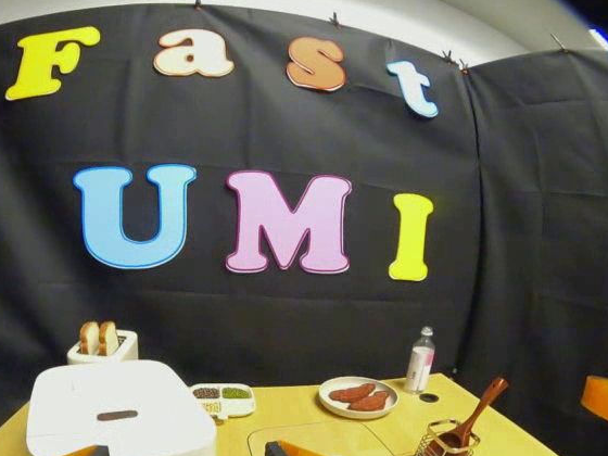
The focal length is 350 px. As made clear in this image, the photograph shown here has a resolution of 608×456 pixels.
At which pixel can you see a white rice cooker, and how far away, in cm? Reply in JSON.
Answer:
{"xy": [122, 437], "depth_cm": 26.6}

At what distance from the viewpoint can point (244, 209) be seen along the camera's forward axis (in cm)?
91.4

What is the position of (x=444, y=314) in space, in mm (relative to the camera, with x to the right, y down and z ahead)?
(470, 274, 1027)

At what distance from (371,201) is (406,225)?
0.438 ft

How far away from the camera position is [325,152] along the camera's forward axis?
0.982 m

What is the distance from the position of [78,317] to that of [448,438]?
0.928m

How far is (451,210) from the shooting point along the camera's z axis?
107.8cm

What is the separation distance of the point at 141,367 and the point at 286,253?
525 mm

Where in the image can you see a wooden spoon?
(471,415)

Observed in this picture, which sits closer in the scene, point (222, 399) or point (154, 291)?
point (222, 399)

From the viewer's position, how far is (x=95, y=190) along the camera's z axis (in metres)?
0.804

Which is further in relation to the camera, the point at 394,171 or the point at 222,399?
the point at 394,171

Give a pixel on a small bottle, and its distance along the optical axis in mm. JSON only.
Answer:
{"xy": [418, 362], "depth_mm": 846}

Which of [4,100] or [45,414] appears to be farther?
[4,100]

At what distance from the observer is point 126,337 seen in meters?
0.724

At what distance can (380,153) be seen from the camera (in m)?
1.021

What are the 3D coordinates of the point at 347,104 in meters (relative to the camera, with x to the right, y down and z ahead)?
(0.164, -0.430, 1.020)

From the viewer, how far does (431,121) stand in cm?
109.7

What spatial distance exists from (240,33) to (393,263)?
0.918 metres

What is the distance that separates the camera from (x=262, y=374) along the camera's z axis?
2.826 ft

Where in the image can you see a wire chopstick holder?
(437, 453)
